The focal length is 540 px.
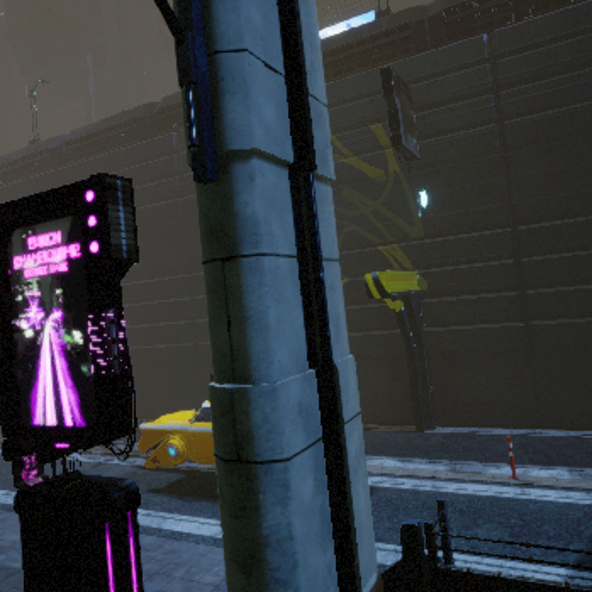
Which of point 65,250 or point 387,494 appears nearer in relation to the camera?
point 65,250

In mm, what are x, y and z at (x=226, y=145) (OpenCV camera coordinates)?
(-626, -1328, 4672)

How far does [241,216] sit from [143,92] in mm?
45555

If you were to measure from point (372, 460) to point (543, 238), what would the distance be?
8063 millimetres

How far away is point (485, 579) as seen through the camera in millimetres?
7184

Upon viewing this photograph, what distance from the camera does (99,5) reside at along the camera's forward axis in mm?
43585

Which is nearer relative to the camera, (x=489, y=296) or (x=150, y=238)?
(x=489, y=296)

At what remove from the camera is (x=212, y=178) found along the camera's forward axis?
459 cm

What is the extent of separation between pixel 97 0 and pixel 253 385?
49630mm

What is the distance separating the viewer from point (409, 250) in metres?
18.0

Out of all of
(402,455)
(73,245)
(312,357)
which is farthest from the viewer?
(402,455)

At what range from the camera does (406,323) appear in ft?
55.2

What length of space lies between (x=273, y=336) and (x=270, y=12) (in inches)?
126

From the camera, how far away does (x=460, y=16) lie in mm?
17659

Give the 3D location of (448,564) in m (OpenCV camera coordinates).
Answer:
(2.12, 3.80, 8.17)

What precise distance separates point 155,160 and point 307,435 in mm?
19748

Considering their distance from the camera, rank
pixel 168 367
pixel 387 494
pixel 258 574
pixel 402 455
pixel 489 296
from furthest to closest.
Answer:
pixel 168 367
pixel 489 296
pixel 402 455
pixel 387 494
pixel 258 574

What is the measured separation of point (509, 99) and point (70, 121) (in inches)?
1551

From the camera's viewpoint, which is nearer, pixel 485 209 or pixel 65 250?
pixel 65 250

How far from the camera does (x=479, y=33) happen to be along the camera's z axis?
687 inches

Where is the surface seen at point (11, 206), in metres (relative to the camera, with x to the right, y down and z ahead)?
(-3.86, -1.21, 6.92)

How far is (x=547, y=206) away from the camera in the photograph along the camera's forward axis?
1656 centimetres

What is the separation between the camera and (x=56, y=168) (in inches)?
1006
